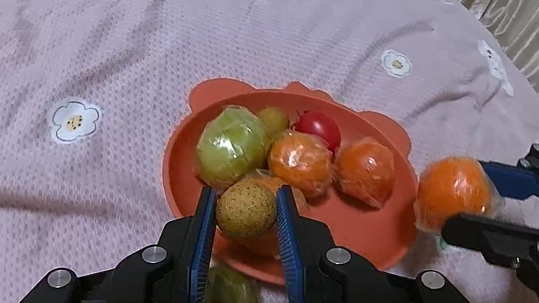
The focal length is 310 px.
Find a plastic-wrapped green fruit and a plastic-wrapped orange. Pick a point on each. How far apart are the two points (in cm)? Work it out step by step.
Plastic-wrapped green fruit: pixel (232, 146), depth ≈ 16.4 cm
Plastic-wrapped orange: pixel (300, 158), depth ≈ 17.2 cm
Difference in the image plane ≈ 3.8 cm
Depth difference = 17.2 - 16.4 = 0.8 cm
Distance = √(difference in the image plane² + depth difference²) = √(3.8² + 0.8²) = 3.9 cm
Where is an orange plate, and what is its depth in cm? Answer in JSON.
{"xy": [381, 236], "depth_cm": 16.8}
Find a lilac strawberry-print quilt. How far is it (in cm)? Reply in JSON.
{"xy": [22, 73], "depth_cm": 18.2}
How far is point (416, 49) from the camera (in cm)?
28.7
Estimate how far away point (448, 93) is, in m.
0.258
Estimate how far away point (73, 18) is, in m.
0.224
